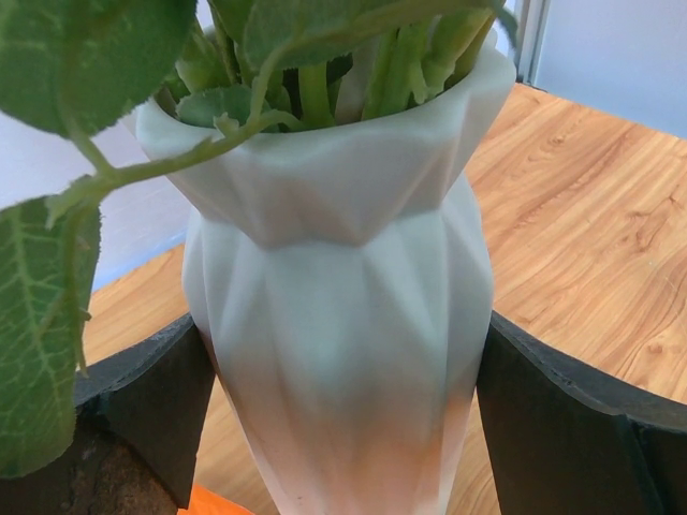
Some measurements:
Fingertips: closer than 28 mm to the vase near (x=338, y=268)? No.
